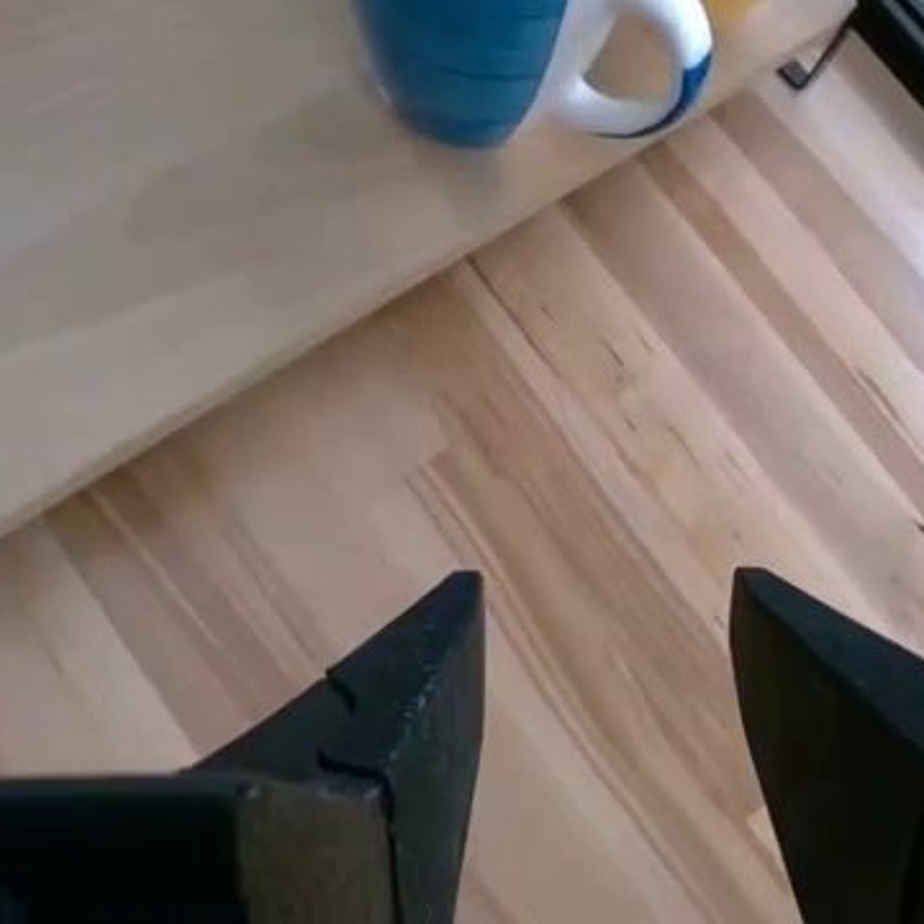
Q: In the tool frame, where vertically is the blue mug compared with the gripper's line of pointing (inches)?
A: Moving 3.1 in up aligns it.
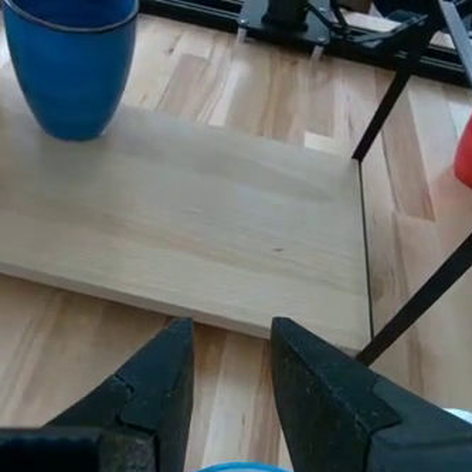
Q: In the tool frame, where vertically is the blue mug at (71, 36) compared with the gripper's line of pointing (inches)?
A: Moving 3.5 in up aligns it.
